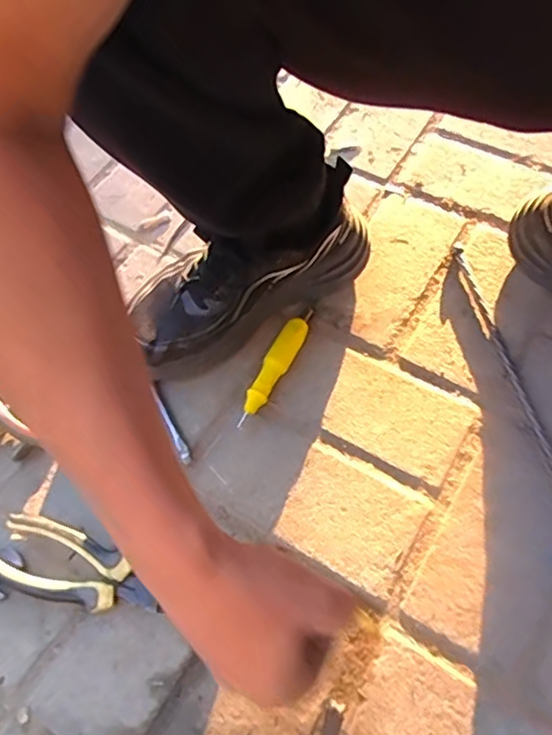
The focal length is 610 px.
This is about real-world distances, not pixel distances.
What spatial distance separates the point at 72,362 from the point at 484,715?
36.8cm

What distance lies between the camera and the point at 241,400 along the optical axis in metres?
0.55

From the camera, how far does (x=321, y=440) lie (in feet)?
1.73

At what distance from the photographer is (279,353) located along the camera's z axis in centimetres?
55.4

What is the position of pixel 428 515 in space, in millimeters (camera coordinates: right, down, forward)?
(123, 118, 488)

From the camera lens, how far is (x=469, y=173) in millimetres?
666

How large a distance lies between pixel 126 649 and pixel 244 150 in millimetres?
370

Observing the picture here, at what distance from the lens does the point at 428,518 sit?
48.7 centimetres

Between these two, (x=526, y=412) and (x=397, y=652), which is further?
(x=526, y=412)

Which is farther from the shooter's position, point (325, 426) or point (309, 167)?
point (325, 426)

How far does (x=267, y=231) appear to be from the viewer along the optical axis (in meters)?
0.47

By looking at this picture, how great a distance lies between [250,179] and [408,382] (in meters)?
0.23

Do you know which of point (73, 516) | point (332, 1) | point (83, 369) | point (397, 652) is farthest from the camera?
point (73, 516)

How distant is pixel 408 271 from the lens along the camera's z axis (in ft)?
2.00

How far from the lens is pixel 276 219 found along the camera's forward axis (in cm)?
47.0

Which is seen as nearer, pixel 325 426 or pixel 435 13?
pixel 435 13

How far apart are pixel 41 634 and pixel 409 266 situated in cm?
46.1

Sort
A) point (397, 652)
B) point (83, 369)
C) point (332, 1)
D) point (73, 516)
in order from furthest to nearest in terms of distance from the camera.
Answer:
1. point (73, 516)
2. point (397, 652)
3. point (332, 1)
4. point (83, 369)

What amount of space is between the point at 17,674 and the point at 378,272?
0.46 metres

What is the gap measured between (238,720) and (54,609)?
0.534 ft

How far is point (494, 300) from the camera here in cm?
58.5

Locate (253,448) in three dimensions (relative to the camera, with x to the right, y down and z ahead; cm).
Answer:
(-2.0, 7.0, 52.8)

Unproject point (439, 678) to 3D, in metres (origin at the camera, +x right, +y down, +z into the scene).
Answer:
(0.116, 0.220, 0.431)
